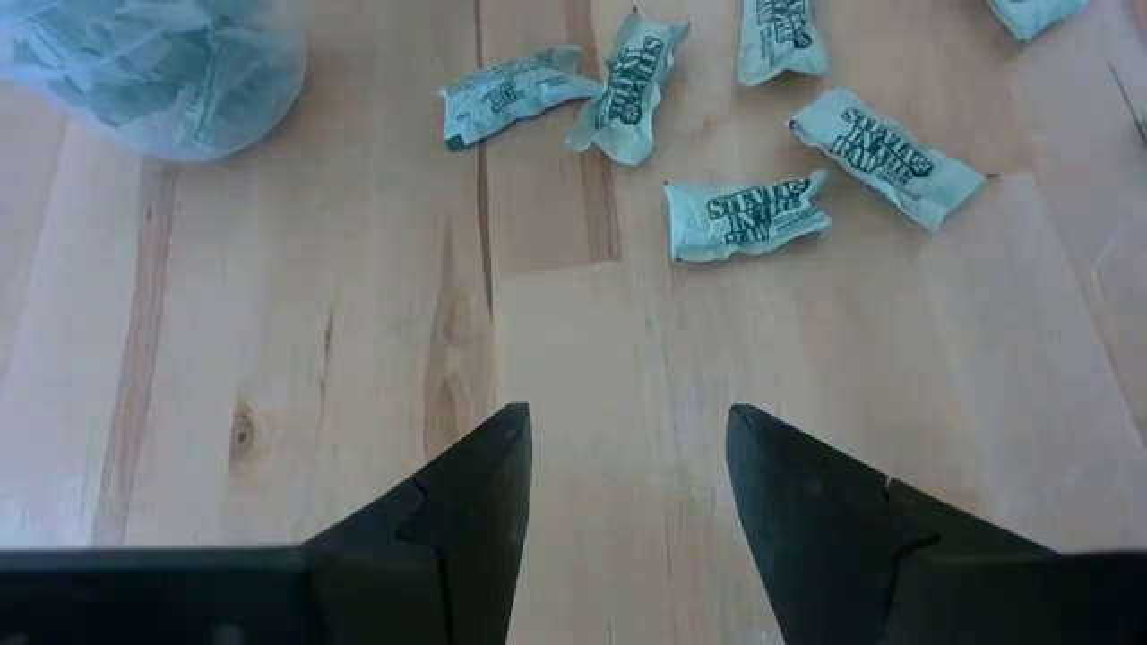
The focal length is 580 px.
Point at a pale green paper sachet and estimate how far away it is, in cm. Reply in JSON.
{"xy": [922, 180], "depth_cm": 17.7}
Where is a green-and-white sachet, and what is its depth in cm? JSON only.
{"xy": [730, 221], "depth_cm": 17.6}
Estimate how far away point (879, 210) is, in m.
0.181
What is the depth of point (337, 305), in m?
0.194
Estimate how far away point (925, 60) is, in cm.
19.6
